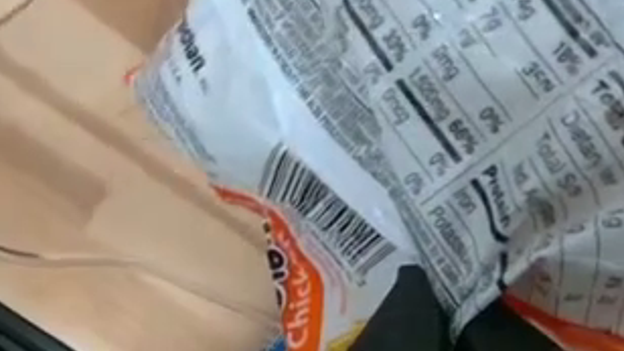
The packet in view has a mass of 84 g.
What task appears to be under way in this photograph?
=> Handling a food packet
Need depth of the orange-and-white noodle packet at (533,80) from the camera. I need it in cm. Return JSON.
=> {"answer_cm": 8.9}
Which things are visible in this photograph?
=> A printed packet, dark gripper fingers and a brown cardboard-like surface are visible.
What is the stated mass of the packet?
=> 84 g
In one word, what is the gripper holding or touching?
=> Packet
